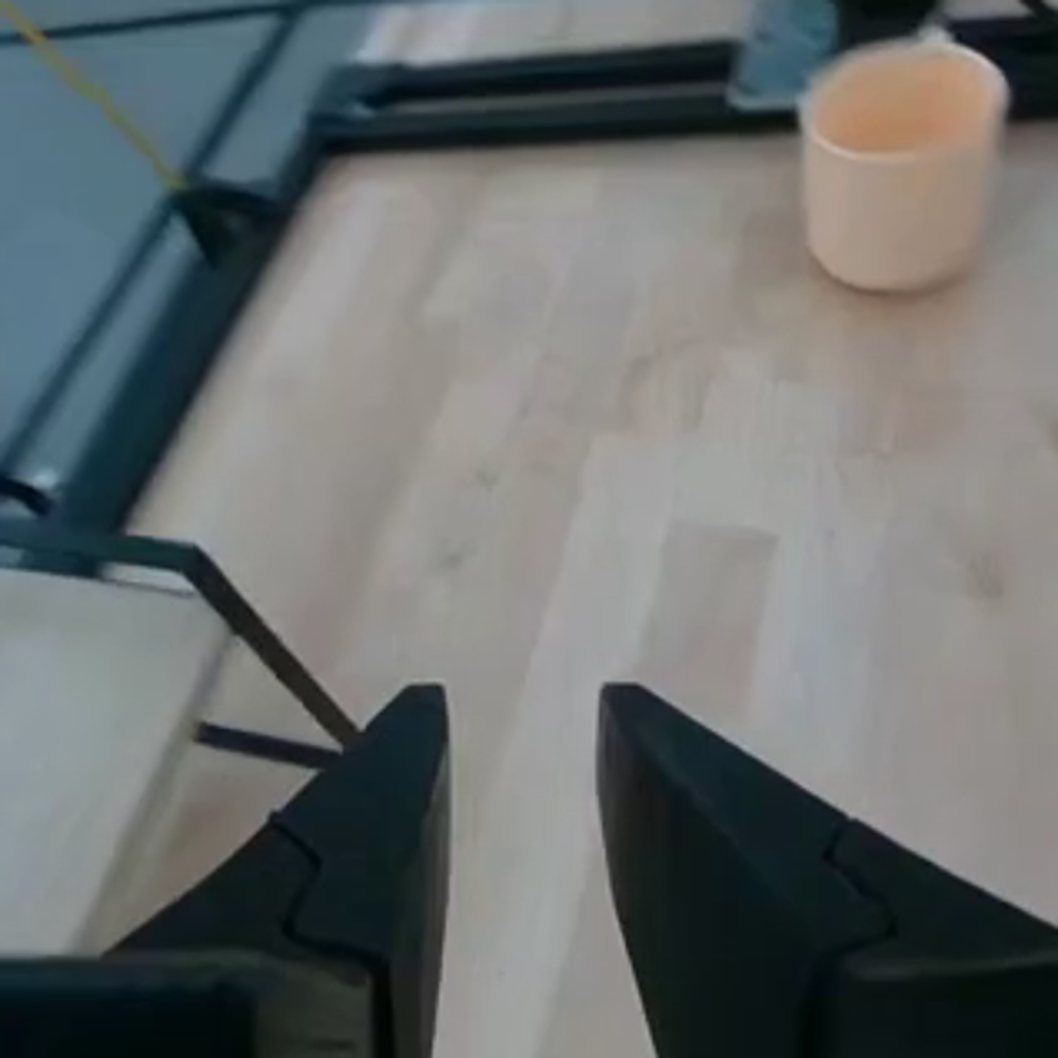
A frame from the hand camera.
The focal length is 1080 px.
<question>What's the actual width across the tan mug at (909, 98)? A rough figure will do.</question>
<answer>3 inches</answer>
